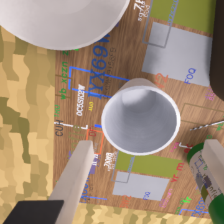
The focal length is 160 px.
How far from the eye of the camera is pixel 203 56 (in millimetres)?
190

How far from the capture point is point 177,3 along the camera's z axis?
0.568 feet

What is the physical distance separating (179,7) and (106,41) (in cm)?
9.2

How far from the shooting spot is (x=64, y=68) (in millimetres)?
223

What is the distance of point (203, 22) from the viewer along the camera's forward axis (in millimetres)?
176

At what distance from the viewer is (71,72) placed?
0.224 meters

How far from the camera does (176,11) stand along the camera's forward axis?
176 millimetres

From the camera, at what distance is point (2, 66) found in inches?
9.20

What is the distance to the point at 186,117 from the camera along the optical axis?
22.8 centimetres

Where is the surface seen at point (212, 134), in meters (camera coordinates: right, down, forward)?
(0.159, 0.036, 0.234)

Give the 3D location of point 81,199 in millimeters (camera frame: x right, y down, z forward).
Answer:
(-54, 167, 326)

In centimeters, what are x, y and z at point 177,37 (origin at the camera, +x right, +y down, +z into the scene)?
(7.9, -9.1, 18.7)

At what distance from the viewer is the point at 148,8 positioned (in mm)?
180

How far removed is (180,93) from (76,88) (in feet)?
0.463
